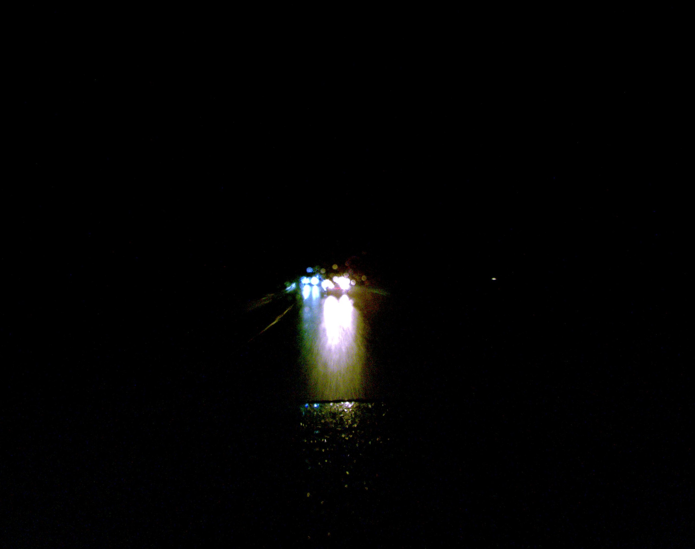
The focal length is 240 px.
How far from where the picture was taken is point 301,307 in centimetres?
1308

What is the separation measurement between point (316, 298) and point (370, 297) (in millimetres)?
4036

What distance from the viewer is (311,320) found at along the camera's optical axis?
9.26 meters

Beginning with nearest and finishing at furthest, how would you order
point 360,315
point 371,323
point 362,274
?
point 371,323 < point 360,315 < point 362,274

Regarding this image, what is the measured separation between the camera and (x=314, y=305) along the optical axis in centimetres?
1341

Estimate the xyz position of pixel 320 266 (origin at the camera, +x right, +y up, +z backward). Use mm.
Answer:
(-7068, 2640, -61743)

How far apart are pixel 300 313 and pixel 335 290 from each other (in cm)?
867

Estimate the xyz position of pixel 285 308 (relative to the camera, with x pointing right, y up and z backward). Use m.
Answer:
(-3.24, -1.57, -12.48)

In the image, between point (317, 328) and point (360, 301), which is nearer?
point (317, 328)

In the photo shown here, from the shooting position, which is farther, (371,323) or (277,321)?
(277,321)

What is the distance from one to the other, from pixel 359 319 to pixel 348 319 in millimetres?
414

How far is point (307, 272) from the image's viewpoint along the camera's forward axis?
223ft

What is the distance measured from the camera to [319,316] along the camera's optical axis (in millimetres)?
10034

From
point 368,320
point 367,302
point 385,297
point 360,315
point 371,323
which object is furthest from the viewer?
point 385,297

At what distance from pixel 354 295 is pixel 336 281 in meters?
4.37

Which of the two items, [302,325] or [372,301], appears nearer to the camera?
[302,325]

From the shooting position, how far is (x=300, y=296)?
19157 mm

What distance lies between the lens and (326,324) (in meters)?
8.41

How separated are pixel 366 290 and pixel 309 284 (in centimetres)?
1928

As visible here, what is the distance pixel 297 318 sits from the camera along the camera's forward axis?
9.70m

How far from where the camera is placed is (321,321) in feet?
29.6

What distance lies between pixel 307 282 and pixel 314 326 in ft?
102

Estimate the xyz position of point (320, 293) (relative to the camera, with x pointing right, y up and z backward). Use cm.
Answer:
(-253, -146, -2190)
